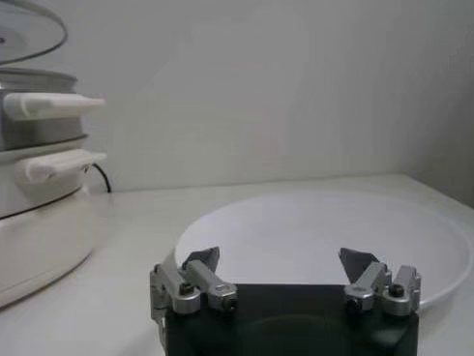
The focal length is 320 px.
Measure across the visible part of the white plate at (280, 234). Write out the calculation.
Real size: about 29.5 cm
Edge pixels: (194, 223), (472, 261)
Apparent size = sqrt((472 - 194)^2 + (261 - 223)^2) = 281 px
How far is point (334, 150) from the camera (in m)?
0.71
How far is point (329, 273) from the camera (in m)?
0.33
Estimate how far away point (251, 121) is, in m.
0.69
